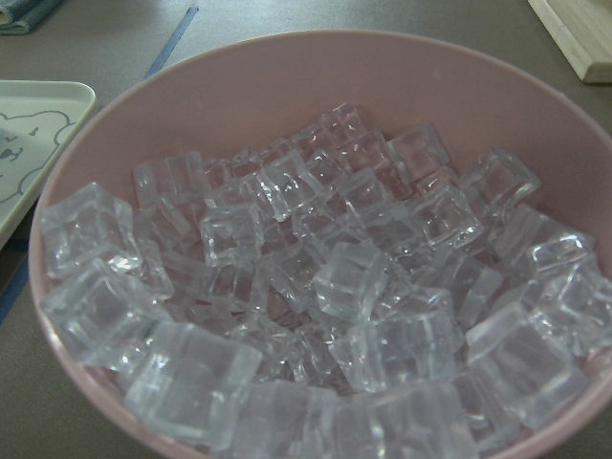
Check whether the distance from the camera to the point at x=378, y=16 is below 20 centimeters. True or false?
False
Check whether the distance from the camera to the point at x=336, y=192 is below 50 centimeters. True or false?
True
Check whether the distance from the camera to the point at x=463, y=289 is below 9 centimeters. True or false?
False
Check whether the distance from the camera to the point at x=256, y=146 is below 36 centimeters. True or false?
True
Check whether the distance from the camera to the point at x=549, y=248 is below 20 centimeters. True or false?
True
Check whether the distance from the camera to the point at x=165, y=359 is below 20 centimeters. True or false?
True
